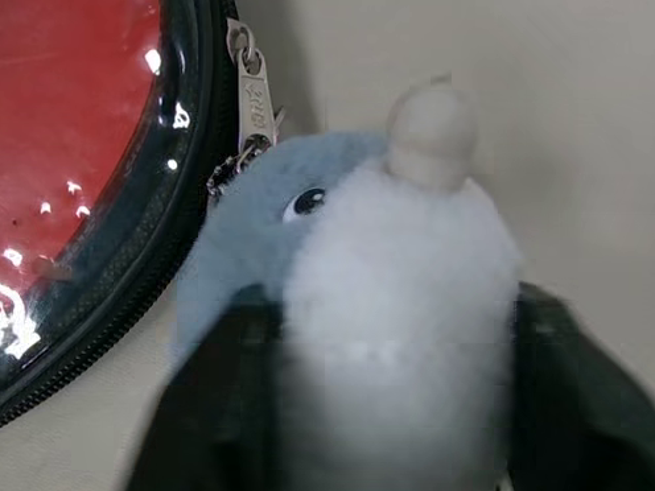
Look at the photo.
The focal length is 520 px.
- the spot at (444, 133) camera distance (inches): 2.8
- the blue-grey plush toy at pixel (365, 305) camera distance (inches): 2.8
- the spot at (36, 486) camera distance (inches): 5.8
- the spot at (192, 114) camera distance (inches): 4.8
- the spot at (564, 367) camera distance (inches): 2.7
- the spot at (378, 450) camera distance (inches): 2.8
